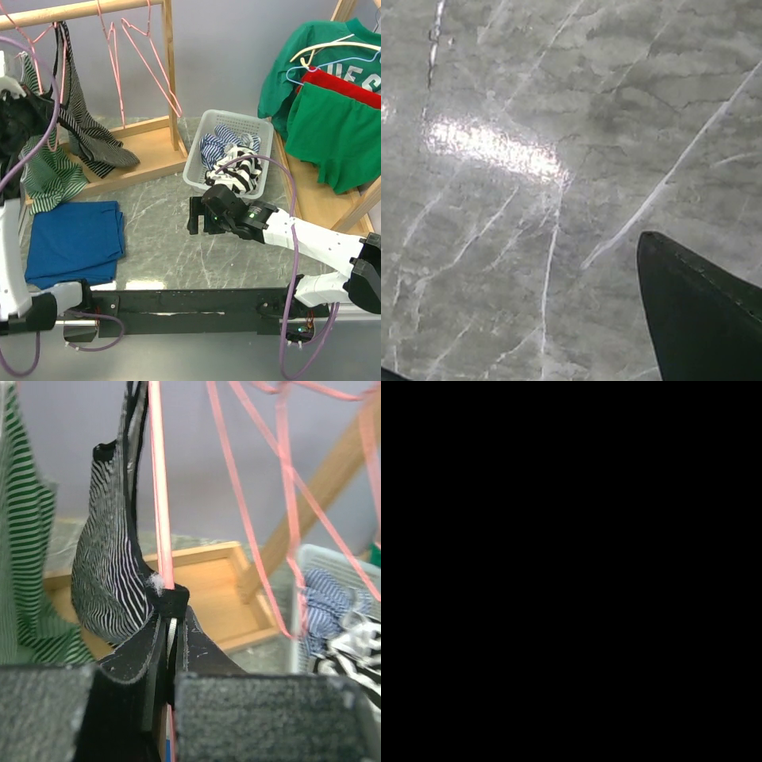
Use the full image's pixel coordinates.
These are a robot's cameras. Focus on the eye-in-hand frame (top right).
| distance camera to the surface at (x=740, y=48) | 22.9 cm |
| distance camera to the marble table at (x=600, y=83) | 24.3 cm |
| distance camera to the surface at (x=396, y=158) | 27.4 cm |
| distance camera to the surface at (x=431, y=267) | 28.6 cm |
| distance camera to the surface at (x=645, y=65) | 23.8 cm |
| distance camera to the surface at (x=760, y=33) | 22.6 cm |
